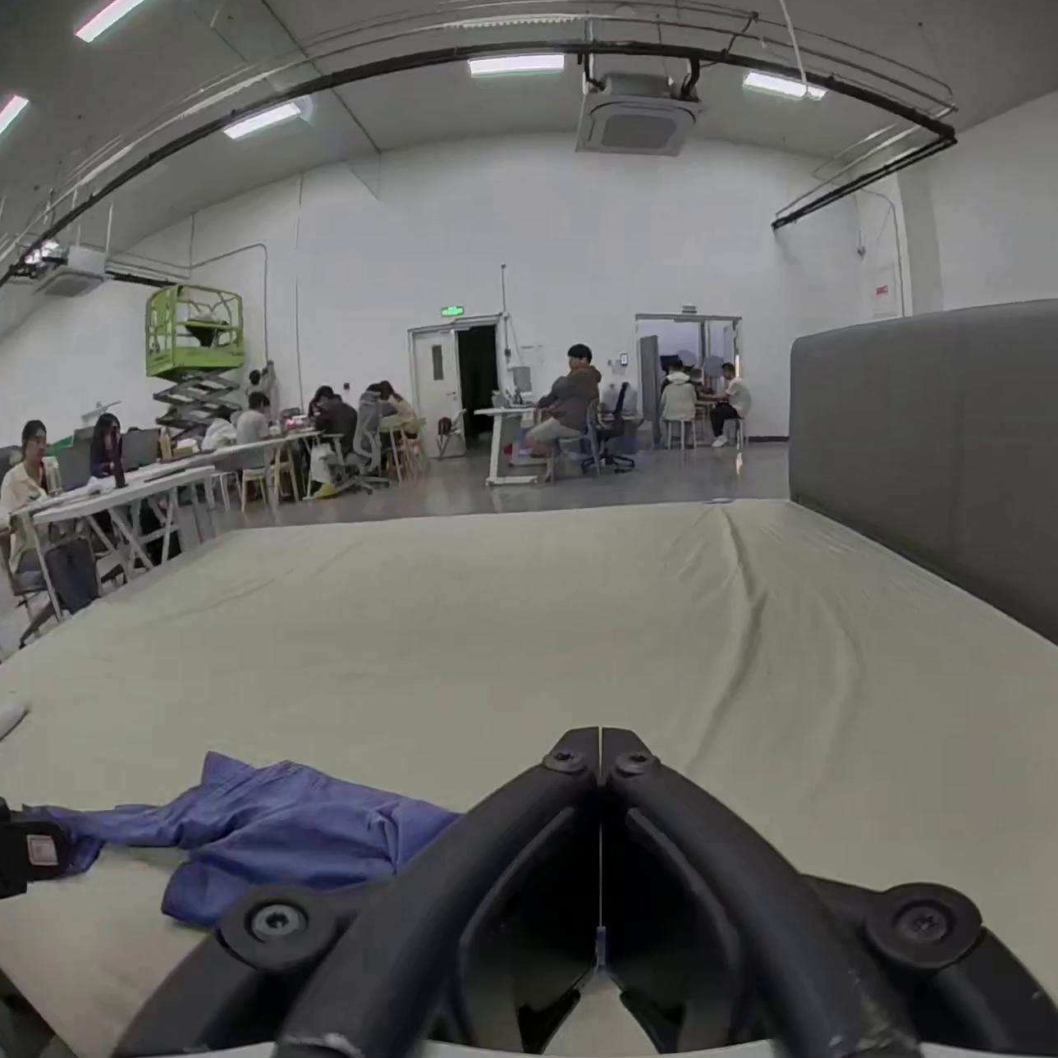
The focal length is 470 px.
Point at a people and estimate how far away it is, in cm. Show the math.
Pixel: (568, 403)
Endpoints: (546, 451), (589, 348)
Size in pixels = sqrt((589 - 546)^2 + (451 - 348)^2) = 112 px
Physical size: about 109.8 cm
Depth = focal length * physical size / size in pixels = 470 * 109.8 / 112 = 460.8 cm
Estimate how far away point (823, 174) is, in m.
5.971
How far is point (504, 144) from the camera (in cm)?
563.0
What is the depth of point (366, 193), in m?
5.609
